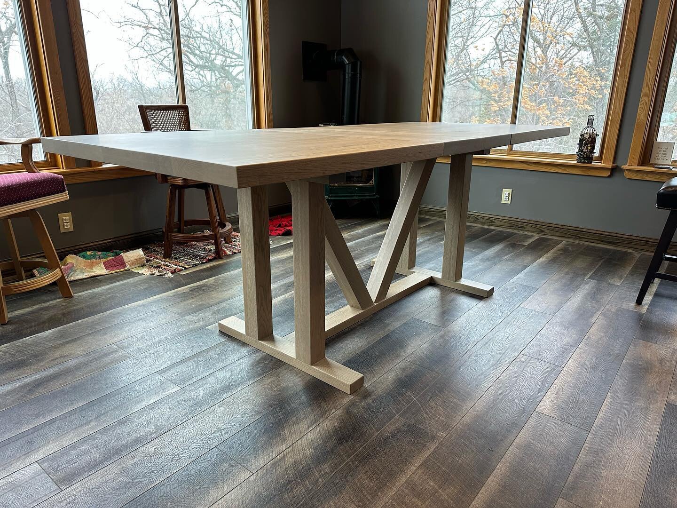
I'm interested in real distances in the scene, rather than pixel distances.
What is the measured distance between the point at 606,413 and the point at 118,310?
205 centimetres

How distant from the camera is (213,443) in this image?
133cm

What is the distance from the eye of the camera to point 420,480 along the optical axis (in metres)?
1.21

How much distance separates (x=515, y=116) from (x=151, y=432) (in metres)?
3.29

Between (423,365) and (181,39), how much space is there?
9.24ft

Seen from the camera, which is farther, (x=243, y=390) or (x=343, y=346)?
(x=343, y=346)

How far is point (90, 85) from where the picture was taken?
9.11 feet

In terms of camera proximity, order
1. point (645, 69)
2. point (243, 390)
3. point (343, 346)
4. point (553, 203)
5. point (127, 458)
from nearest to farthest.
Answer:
point (127, 458) < point (243, 390) < point (343, 346) < point (645, 69) < point (553, 203)

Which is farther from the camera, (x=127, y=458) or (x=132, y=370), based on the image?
(x=132, y=370)

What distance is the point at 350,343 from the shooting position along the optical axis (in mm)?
1914

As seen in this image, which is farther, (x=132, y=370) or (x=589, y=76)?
(x=589, y=76)

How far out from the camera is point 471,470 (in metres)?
1.24

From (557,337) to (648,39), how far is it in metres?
2.19

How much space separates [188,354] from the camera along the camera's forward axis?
1804 mm

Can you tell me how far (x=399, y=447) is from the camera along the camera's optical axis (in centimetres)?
133

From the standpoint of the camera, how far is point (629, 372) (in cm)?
171

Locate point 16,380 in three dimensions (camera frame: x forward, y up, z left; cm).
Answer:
(162, -44, 113)

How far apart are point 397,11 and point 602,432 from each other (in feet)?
11.9

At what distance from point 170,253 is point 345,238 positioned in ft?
4.02

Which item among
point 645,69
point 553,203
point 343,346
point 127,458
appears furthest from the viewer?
point 553,203

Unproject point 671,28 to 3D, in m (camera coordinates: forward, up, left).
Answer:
(2.83, 1.38, -2.04)

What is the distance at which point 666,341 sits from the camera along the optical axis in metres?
1.94

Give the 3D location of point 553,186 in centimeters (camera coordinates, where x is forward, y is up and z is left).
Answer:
(344, 50, -160)
